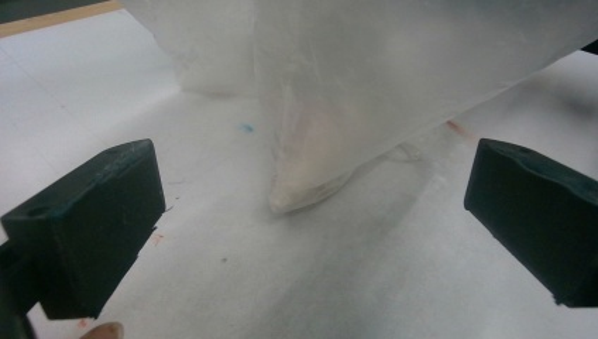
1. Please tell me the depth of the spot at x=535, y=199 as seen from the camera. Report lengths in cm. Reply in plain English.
The range from the camera to the spot at x=535, y=199 is 6.7 centimetres.
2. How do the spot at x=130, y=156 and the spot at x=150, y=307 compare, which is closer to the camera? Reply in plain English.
Of the spot at x=130, y=156 and the spot at x=150, y=307, the one in front from the camera's view is the spot at x=130, y=156.
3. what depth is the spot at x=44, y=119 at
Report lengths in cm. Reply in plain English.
Looking through the camera, the spot at x=44, y=119 is about 20.8 centimetres away.
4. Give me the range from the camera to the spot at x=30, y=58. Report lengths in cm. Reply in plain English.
The spot at x=30, y=58 lies at roughly 26.5 centimetres from the camera.
